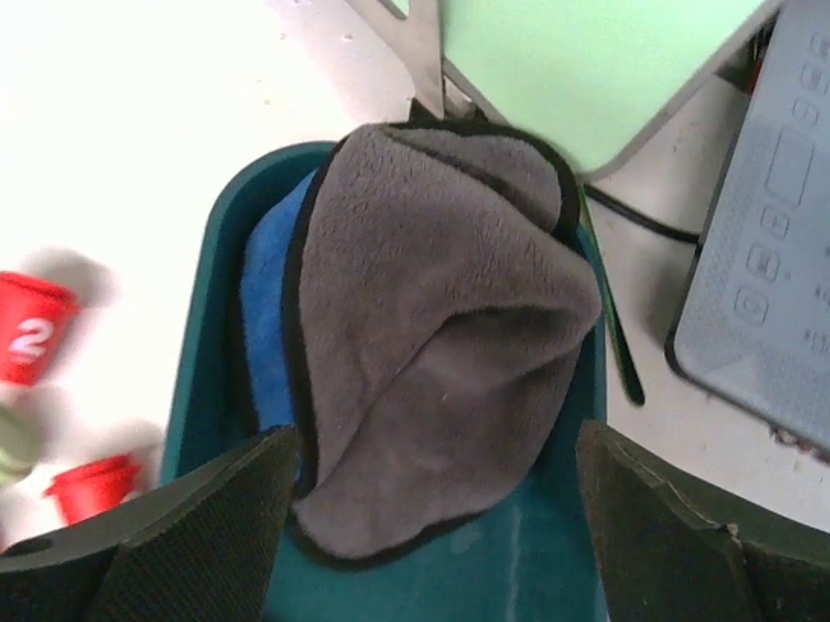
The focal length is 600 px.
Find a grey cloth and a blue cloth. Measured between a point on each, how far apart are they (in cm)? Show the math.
Grey cloth: pixel (449, 304), depth: about 23.8 cm
Blue cloth: pixel (269, 304), depth: about 24.0 cm
Offset in the image plane: about 7.2 cm
Depth offset = 24.0 - 23.8 = 0.2 cm
Straight-line distance = sqrt(offset in the image plane^2 + depth offset^2) = sqrt(7.2^2 + 0.2^2) = 7.2 cm
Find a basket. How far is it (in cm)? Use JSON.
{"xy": [464, 609], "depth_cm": 27.2}
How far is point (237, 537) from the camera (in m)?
0.109
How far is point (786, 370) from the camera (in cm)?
28.7
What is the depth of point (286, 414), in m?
0.242
